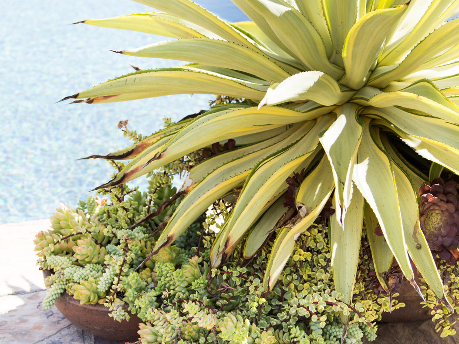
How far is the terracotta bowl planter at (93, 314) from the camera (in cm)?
215.4
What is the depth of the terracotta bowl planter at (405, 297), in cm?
221.5
